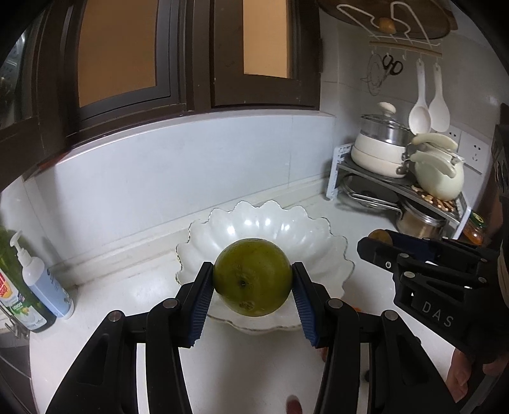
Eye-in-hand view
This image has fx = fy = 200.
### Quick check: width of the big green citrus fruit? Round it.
2 in or so.

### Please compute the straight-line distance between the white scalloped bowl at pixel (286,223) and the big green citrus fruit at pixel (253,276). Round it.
Straight line: 13 in.

